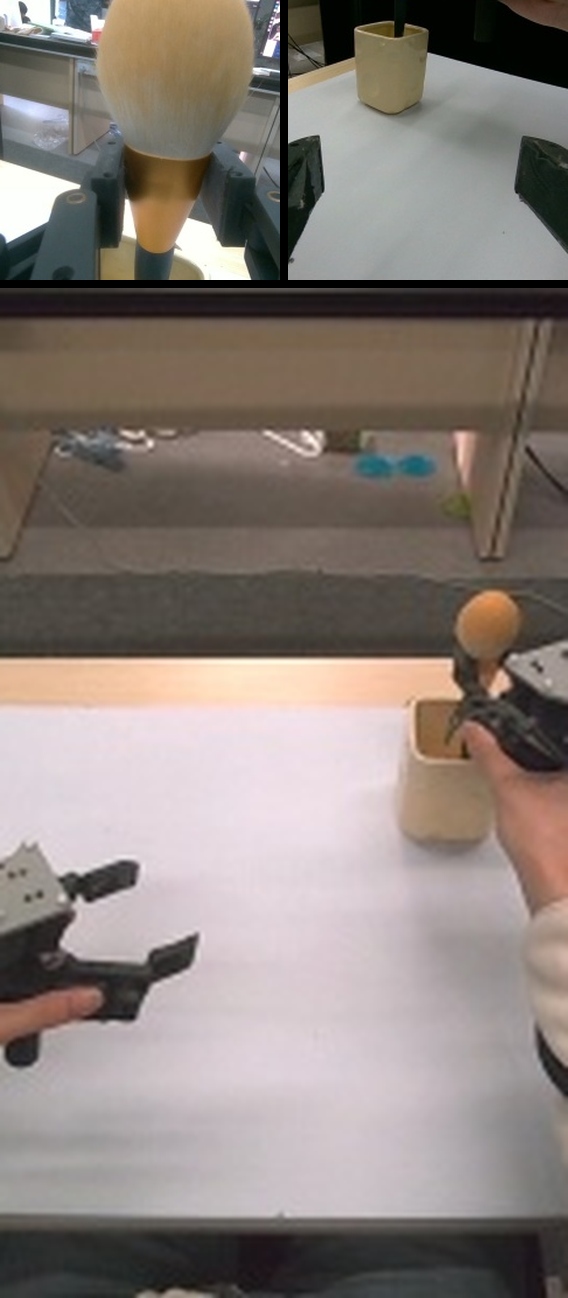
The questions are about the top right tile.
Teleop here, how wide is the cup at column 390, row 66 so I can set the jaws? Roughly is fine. 10 cm.
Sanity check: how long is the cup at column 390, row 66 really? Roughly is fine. 14 cm.
